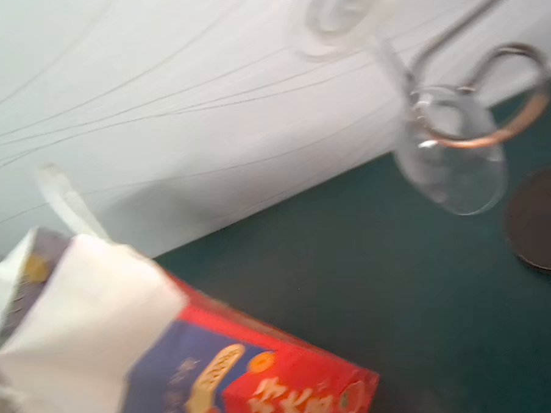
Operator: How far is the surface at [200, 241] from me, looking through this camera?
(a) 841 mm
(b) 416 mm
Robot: a
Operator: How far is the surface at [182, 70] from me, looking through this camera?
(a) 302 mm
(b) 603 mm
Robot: b
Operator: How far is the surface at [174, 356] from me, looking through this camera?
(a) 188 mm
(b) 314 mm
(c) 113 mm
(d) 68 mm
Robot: b
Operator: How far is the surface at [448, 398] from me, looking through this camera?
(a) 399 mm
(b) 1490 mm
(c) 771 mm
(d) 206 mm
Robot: a
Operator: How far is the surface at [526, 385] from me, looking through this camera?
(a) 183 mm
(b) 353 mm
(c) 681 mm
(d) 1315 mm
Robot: b
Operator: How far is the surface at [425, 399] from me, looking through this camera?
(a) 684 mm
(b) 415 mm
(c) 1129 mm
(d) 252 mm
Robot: b
